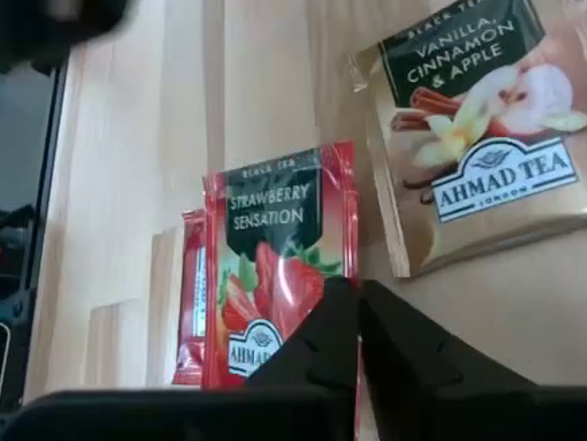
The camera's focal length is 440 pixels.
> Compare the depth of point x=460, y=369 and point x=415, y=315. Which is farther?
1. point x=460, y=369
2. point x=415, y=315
2.
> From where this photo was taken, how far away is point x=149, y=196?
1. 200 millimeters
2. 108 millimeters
1.
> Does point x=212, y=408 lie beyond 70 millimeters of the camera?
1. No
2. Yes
1.
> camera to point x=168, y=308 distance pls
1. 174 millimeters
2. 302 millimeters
1.
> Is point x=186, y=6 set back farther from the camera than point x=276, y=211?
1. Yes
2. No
1.
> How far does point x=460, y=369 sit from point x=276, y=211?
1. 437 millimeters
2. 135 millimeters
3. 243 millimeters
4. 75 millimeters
4.
